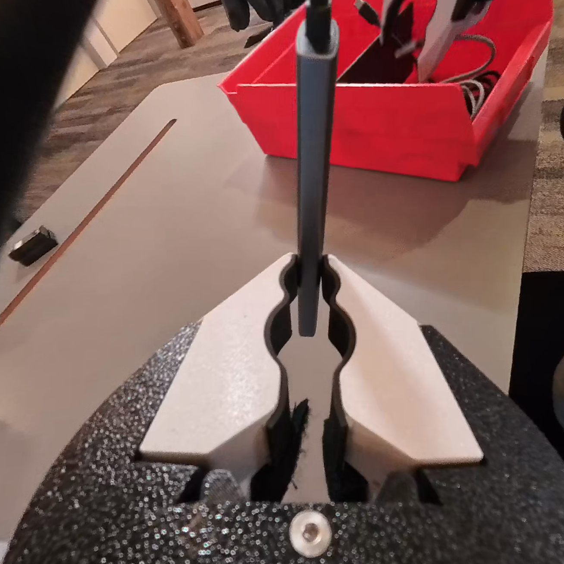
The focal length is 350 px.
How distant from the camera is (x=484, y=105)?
301 millimetres

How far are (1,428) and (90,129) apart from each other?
3.268 metres

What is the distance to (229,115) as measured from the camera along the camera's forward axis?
2.002 feet

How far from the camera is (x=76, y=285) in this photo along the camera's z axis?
0.474 meters

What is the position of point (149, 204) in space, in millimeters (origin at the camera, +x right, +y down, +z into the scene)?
(-192, -111, 528)

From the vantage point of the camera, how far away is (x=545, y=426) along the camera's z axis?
27.5 centimetres

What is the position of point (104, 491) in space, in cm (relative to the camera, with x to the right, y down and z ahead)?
(-2.9, 3.5, 5.9)

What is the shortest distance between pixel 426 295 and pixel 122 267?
1.216 ft

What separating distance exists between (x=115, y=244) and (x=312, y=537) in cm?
51.3

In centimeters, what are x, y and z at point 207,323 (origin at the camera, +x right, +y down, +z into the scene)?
(-2.0, 1.2, 9.7)

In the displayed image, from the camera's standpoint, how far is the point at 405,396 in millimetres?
73

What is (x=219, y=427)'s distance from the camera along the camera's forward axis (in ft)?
0.224

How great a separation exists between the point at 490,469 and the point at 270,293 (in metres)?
0.071

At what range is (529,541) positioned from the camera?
48 millimetres

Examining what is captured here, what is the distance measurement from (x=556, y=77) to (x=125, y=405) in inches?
76.46

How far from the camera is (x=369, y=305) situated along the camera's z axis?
0.101 m

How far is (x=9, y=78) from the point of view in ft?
0.121
